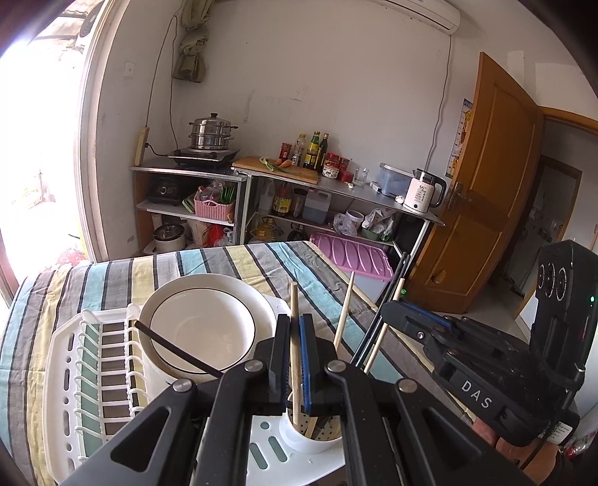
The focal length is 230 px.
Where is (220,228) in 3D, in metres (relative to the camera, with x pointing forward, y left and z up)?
(1.400, 0.483, 0.209)

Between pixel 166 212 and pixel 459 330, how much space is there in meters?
1.427

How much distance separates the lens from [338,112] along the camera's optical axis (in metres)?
1.252

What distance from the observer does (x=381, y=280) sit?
127.8cm

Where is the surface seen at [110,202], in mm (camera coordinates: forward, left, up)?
(931, 1032, 328)

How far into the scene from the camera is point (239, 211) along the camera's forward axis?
119.6cm

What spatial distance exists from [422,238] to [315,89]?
1.159 m

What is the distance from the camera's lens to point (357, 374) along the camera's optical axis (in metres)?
0.075

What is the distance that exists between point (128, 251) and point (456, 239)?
218.9 centimetres

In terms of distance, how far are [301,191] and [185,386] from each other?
1489 millimetres

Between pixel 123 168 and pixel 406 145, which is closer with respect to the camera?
pixel 123 168

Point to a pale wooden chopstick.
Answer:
(294,337)

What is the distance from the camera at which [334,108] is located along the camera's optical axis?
4.080 feet

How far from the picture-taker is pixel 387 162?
138.8 cm

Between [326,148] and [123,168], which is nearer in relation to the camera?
[123,168]

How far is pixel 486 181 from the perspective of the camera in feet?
3.368

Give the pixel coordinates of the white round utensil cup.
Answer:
[318, 441]

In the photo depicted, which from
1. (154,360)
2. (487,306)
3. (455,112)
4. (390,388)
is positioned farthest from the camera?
(487,306)

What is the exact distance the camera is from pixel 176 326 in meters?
0.233
